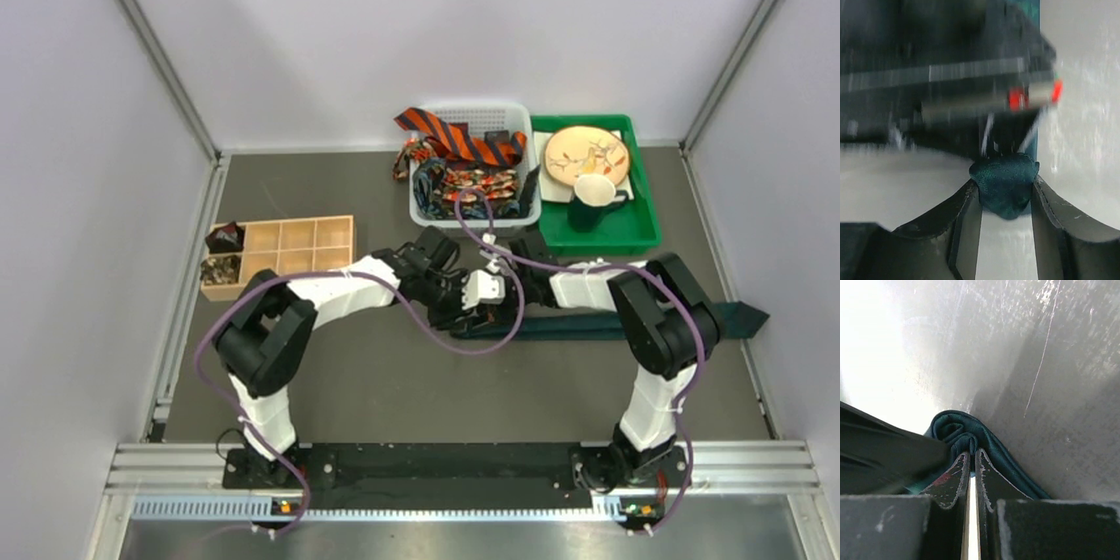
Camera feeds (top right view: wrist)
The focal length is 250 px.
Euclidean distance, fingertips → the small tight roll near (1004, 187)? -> About 12 mm.
